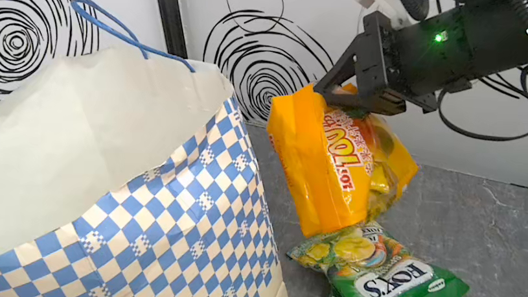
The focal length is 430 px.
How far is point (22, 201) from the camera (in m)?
0.447
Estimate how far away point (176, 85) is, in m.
0.450
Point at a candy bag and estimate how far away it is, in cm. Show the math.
Position in the image: (349, 169)
Edge pixels: (327, 105), (366, 219)
Size in pixels = √((366 - 327)² + (219 - 105)²) = 120 px
Actual size ≈ 10.2 cm
Distance = focal length × actual size / size in pixels = 430 × 10.2 / 120 = 36.5 cm
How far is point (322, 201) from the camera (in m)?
0.373
